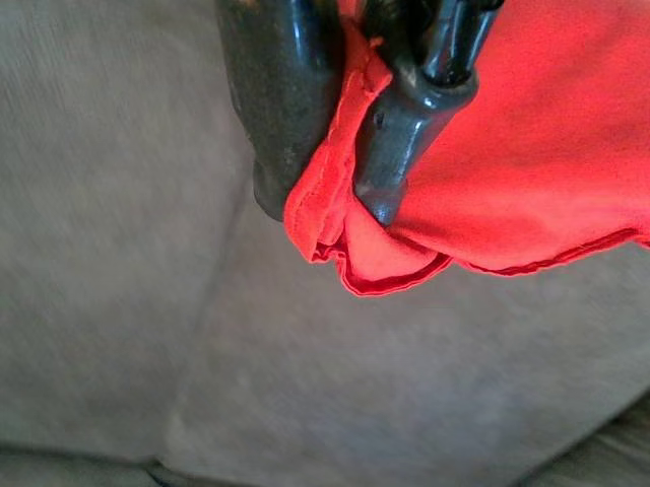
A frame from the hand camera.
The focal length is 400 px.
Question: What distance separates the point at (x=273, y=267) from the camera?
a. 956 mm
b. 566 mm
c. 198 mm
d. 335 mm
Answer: d.

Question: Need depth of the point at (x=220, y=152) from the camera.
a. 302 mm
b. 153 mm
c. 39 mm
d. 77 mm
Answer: a.

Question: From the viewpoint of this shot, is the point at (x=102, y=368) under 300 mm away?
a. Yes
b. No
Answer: b.

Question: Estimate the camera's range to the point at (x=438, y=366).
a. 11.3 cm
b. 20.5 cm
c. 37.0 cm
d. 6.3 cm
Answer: c.

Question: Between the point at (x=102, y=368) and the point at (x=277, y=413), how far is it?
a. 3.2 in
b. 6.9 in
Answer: b.

